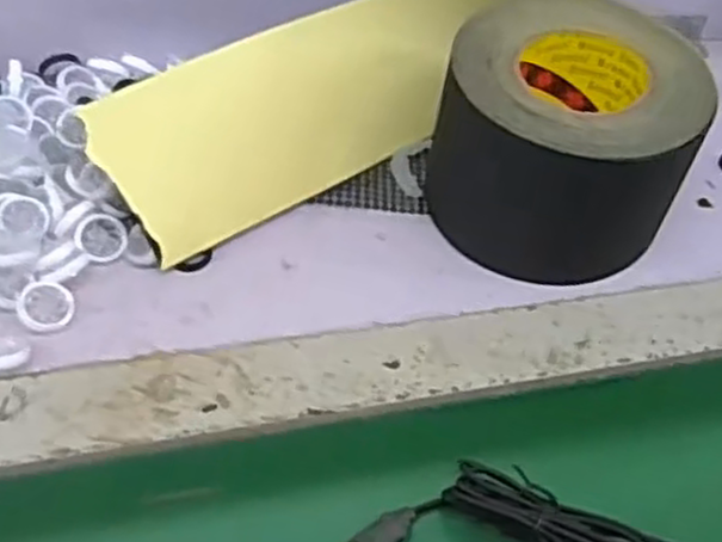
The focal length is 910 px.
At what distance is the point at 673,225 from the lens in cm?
58.0

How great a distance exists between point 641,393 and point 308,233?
0.21 meters

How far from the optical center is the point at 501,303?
0.52m

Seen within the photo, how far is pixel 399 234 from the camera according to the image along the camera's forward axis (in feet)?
1.82

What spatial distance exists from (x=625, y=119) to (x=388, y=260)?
160mm

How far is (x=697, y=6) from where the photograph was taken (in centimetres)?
69.0

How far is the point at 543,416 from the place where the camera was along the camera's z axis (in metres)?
0.47

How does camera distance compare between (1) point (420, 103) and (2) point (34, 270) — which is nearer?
(2) point (34, 270)

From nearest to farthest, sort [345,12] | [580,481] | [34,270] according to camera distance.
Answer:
[580,481], [34,270], [345,12]

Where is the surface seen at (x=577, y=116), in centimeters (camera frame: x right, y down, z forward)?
(11.7, -8.4, 48.4)

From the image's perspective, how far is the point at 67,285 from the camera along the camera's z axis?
1.625 feet

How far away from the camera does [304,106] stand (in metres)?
0.55

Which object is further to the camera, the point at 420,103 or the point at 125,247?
the point at 420,103

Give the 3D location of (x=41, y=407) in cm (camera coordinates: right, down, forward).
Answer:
(-15.3, 6.6, 45.3)

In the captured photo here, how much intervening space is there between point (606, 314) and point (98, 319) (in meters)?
0.28

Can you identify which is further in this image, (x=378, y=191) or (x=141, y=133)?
(x=378, y=191)

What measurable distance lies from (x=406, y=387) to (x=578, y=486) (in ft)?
0.33

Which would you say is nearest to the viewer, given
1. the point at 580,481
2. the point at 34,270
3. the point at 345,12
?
the point at 580,481

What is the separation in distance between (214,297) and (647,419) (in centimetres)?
24.2

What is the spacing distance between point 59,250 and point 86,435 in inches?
4.31

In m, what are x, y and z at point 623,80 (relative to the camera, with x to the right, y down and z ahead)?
(0.161, -0.117, 0.546)

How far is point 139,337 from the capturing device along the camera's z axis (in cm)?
48.7

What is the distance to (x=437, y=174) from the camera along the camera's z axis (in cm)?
55.5
